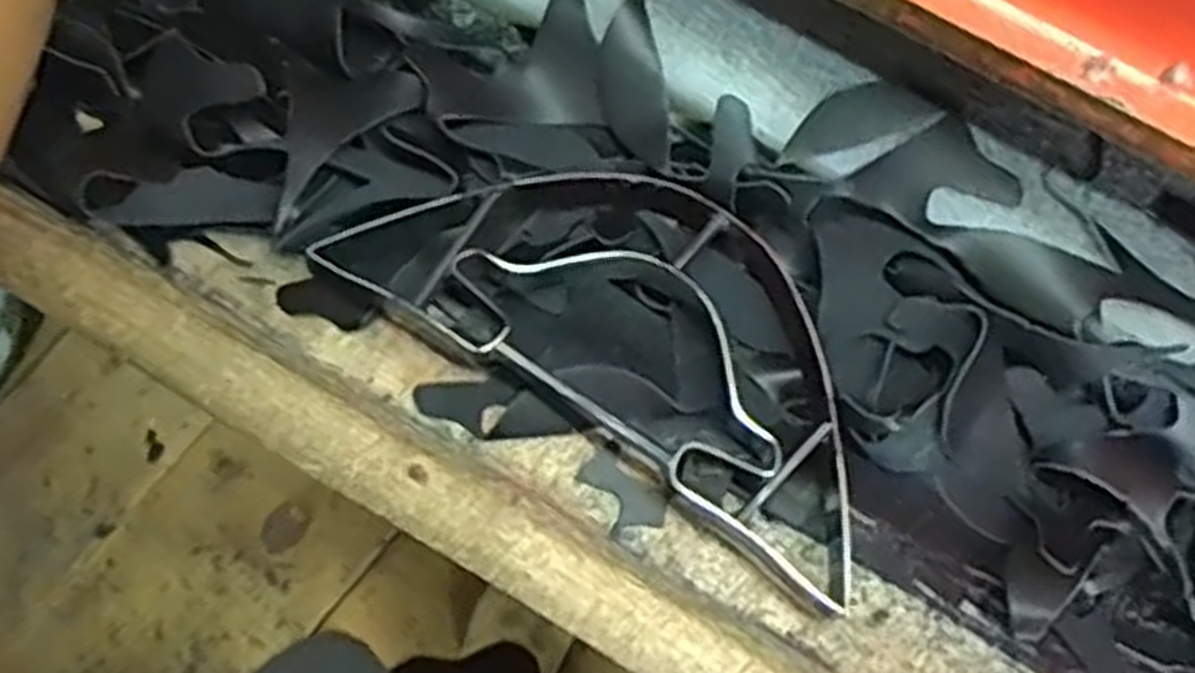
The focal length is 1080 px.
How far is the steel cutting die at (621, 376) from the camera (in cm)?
47.6
